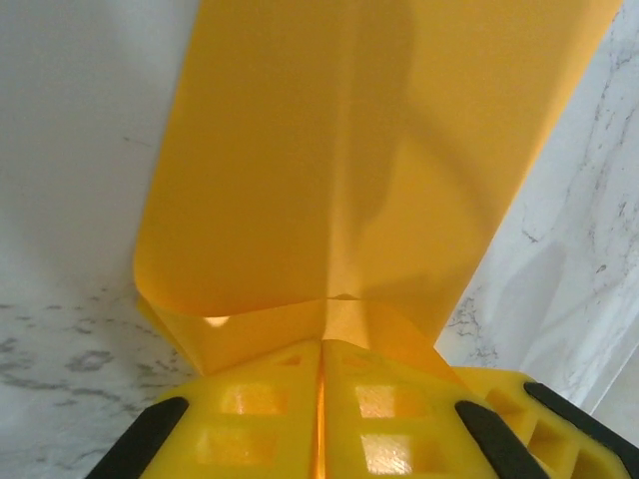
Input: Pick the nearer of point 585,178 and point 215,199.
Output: point 215,199
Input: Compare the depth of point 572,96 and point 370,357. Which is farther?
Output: point 572,96
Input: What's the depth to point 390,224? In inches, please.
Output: 3.5 inches
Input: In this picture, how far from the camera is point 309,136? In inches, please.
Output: 2.6 inches
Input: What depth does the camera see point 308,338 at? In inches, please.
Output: 3.5 inches
